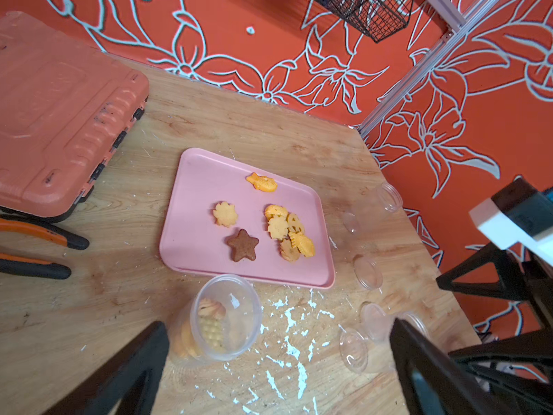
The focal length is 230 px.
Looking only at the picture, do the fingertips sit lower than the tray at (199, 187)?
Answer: yes
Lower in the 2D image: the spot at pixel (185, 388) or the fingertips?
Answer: the spot at pixel (185, 388)
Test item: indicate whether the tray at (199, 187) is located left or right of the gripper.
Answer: left
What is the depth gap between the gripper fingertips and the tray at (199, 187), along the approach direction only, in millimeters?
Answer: 306 mm
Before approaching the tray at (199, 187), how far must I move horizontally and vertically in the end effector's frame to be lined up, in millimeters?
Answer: 134 mm to the left, 74 mm down
